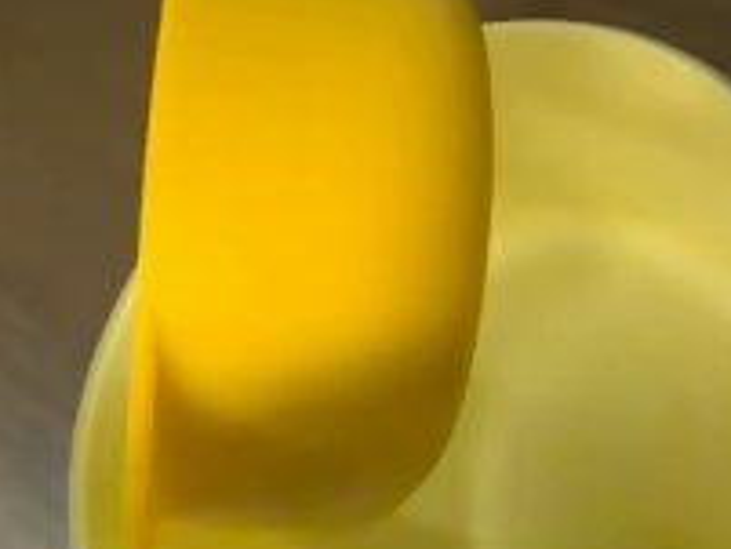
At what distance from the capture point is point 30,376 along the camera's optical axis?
347mm

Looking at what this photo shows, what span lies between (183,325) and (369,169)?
0.072 feet

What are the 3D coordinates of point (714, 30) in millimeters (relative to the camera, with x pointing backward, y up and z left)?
(-282, 55, -76)

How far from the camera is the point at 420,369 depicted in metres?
0.11

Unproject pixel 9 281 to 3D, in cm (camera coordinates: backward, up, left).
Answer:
(-37.4, -0.2, 11.7)

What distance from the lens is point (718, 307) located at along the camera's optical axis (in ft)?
0.64

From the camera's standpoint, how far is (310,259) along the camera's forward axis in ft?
0.35

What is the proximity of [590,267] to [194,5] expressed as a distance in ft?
0.39

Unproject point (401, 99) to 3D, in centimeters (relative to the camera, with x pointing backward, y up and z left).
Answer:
(-11.0, 1.6, -0.3)

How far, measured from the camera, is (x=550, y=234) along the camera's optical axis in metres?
0.22

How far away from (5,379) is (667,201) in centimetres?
22.7

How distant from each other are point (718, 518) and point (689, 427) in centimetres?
1.5

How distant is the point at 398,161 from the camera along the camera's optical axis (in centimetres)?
10.9

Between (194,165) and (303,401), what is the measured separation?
23 mm

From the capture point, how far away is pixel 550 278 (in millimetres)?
217

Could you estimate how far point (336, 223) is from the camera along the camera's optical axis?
10.7 centimetres

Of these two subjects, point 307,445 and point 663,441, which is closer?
point 307,445

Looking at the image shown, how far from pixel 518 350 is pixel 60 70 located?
10.15 inches

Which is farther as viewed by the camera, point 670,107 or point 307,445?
point 670,107

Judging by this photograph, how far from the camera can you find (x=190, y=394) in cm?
10.3
